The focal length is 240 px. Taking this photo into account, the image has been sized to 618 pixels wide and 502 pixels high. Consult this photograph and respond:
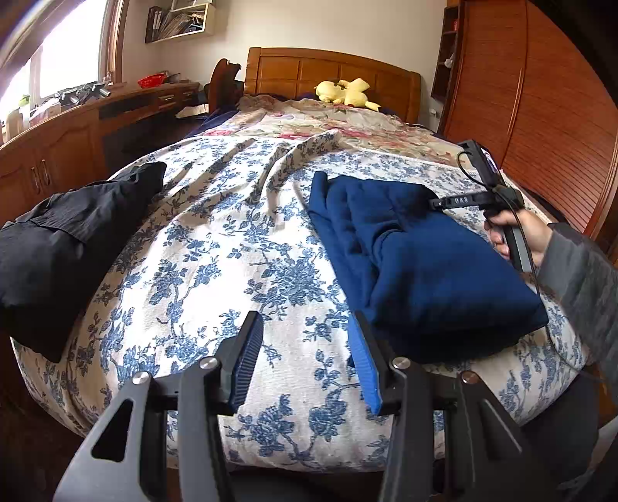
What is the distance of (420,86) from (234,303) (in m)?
2.30

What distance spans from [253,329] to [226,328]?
0.271 ft

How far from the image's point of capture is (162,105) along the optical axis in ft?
3.56

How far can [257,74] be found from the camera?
143.3cm

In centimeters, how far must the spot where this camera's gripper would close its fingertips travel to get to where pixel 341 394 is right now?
6.3

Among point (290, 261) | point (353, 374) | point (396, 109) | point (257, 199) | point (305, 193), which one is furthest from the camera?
point (396, 109)

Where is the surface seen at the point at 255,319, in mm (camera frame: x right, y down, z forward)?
(-24, 30, 109)

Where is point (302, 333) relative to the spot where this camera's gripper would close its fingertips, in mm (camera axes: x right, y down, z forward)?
(-3, 24, 46)

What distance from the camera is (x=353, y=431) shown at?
12.6cm

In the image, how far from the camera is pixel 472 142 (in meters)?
0.27

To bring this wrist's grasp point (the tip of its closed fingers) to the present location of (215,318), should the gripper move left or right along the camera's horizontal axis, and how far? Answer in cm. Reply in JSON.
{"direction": "left", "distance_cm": 7.5}

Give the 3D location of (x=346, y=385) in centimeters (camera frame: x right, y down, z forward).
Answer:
(2.7, 8.8, 14.4)

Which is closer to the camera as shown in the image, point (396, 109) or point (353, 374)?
point (353, 374)

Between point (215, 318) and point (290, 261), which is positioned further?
point (290, 261)

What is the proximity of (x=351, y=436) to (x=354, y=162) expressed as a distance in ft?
2.01

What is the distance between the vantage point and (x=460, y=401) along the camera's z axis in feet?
0.18

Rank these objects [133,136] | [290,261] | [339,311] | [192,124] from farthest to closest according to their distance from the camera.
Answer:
1. [192,124]
2. [133,136]
3. [290,261]
4. [339,311]

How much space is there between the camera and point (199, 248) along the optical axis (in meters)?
0.26

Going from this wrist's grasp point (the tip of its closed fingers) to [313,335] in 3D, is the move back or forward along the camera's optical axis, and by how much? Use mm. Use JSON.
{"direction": "forward", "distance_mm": 45}

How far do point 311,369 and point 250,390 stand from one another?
0.04m

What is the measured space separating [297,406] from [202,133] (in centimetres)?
93.9

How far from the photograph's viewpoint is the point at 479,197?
27.3 cm

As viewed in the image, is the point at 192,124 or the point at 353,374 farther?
the point at 192,124

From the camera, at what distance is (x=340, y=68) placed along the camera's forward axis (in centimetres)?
144.4

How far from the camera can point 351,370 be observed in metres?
0.15

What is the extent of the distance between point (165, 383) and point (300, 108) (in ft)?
5.28

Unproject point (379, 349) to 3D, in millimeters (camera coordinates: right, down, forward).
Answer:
(28, 36, 85)
